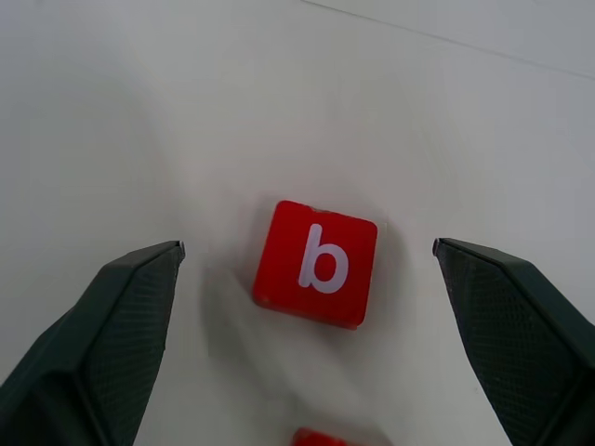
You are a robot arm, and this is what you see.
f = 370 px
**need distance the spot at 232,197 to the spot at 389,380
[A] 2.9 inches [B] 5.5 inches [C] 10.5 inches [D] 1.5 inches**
[A]

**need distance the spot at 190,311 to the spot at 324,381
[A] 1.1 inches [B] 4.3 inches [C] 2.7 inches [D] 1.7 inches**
[D]

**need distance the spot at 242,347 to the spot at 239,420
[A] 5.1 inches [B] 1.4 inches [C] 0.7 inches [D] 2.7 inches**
[C]

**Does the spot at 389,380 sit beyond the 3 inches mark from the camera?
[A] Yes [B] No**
[A]

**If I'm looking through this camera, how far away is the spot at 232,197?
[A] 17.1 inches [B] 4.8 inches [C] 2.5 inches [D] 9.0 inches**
[B]

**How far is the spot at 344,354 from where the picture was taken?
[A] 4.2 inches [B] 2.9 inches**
[A]

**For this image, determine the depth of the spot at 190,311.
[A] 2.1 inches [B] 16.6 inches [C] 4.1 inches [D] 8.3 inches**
[C]

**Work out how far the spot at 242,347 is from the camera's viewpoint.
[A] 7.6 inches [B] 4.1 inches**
[B]

